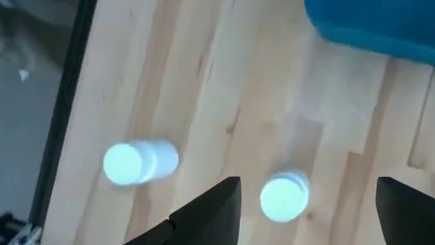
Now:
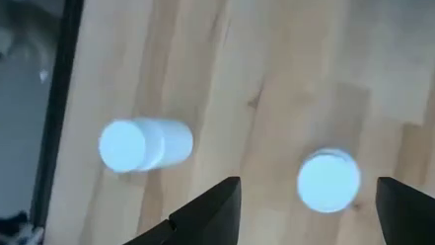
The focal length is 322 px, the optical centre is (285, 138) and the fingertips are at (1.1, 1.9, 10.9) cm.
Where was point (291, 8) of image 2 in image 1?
[263, 54]
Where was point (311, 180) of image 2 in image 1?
[271, 196]
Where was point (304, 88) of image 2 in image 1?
[271, 119]
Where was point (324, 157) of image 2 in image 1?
[282, 179]
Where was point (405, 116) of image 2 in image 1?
[350, 146]
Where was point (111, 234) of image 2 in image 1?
[103, 238]
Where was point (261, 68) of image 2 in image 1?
[237, 102]
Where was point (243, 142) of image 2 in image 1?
[219, 162]
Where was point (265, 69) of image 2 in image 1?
[240, 103]
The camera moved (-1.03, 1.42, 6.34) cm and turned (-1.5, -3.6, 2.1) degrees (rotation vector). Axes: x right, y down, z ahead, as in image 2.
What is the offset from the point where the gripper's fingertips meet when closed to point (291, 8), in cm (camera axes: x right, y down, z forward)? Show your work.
Same point in image 1: (263, 54)
Lens distortion: small
Corrected for the turn = (263, 54) rotated by (1.5, 3.6, -2.1) degrees = (280, 46)
Disparity in y = 46 - 8 = 38 px
Pixels from centre = 46 - 138 = -92 px
Depth = (focal length · move down - pixels from centre · move ahead) / disparity = (322 · 1.42 - (-92) · 6.34) / 38 = (457.24 - (-583.28)) / 38 = 1040.52 / 38 = 27.4 cm
Right of the camera = (x - centre x) · depth / focal length = (291 - 285) · 27.4 / 322 = 0.5 cm
Down from the camera = (y - centre y) · depth / focal length = (8 - 138) · 27.4 / 322 = -11.1 cm
From the fingertips = (right, down, depth) - fingertips = (0.5, -11.1, 27.4) - (1.1, 1.9, 10.9) = (-0.6, -13.0, 16.5) cm
Between the fingers? no
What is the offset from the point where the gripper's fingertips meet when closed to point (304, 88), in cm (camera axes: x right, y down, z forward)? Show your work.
Same point in image 1: (271, 119)
Lens distortion: small
Corrected for the turn = (271, 119) rotated by (1.5, 3.6, -2.1) degrees = (290, 111)
Disparity in y = 111 - 88 = 23 px
Pixels from centre = 111 - 138 = -27 px
Depth = (focal length · move down - pixels from centre · move ahead) / disparity = (322 · 1.42 - (-27) · 6.34) / 23 = (457.24 - (-171.18)) / 23 = 628.42 / 23 = 27.3 cm
Right of the camera = (x - centre x) · depth / focal length = (304 - 285) · 27.3 / 322 = 1.6 cm
Down from the camera = (y - centre y) · depth / focal length = (88 - 138) · 27.3 / 322 = -4.2 cm
From the fingertips = (right, down, depth) - fingertips = (1.6, -4.2, 27.3) - (1.1, 1.9, 10.9) = (0.5, -6.1, 16.4) cm
Between the fingers? no
